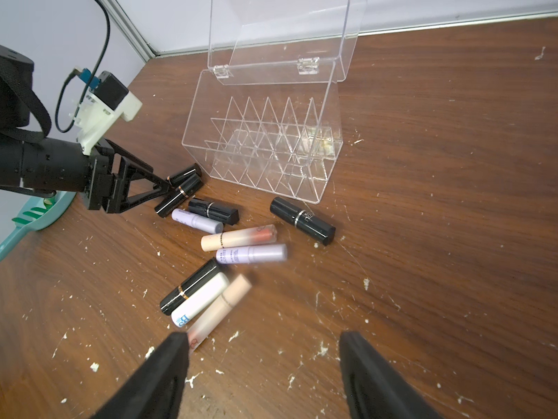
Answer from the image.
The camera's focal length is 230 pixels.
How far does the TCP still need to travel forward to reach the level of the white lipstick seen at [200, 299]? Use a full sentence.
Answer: The gripper's remaining advance to be level with the white lipstick seen at [200, 299] is 13.0 centimeters.
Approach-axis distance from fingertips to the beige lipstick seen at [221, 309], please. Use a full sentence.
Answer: Measured along the approach axis, the fingertips are short of the beige lipstick seen at [221, 309] by 11.6 centimeters.
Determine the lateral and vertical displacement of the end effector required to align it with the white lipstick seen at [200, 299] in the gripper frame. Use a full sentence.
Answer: To line the gripper up with the white lipstick seen at [200, 299] in its own frame, it should move 6.0 centimeters to the left and 11.4 centimeters down.
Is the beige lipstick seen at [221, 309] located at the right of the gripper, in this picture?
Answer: No.
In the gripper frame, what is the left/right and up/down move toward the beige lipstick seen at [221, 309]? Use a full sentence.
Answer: To line the gripper up with the beige lipstick seen at [221, 309] in its own frame, it should move 3.5 centimeters to the left and 11.3 centimeters down.
